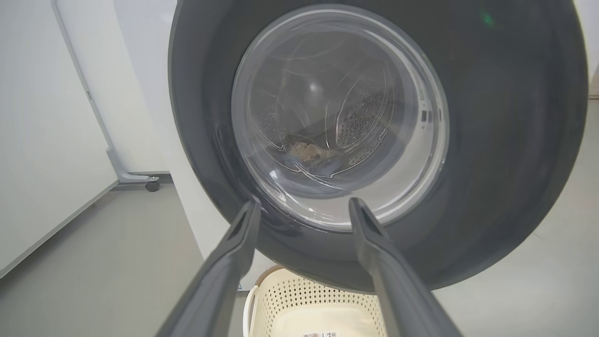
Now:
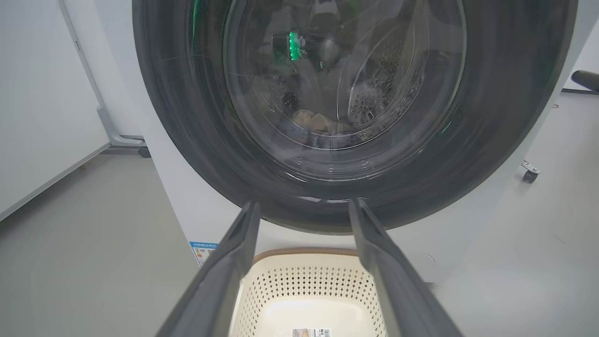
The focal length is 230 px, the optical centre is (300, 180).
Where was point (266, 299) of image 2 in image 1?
[277, 310]
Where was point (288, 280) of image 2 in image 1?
[296, 291]
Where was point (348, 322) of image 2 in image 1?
[352, 324]
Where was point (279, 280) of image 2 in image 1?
[287, 291]
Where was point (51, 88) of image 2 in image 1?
[67, 135]
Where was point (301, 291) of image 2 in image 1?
[308, 300]
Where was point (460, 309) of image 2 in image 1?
[452, 304]
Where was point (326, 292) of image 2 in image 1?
[331, 299]
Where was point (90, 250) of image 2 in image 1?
[110, 281]
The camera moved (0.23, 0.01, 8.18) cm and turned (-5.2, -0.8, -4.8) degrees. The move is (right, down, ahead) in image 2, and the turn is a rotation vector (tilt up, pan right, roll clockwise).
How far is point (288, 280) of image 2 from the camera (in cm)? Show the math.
Match in image 1: (296, 291)
Lens distortion: small
Corrected for the turn = (296, 291) rotated by (5.2, 0.8, 4.8) degrees = (291, 266)
Shift in y = 266 − 280 = -14 px
Pixels from centre = 266 − 180 = 86 px
Depth = (focal length × move down − pixels from centre × move ahead) / shift = (230 × 0.01 − 86 × 8.18) / (-14) = (2.3 − 703.48) / (-14) = -701.18 / (-14) = 50.1 cm
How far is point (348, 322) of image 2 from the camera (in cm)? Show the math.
Match in image 1: (352, 324)
Lens distortion: small
Corrected for the turn = (352, 324) rotated by (5.2, 0.8, 4.8) degrees = (342, 301)
Shift in y = 301 − 322 = -21 px
Pixels from centre = 301 − 180 = 121 px
Depth = (focal length × move down − pixels from centre × move ahead) / shift = (230 × 0.01 − 121 × 8.18) / (-21) = (2.3 − 989.78) / (-21) = -987.48 / (-21) = 47.0 cm
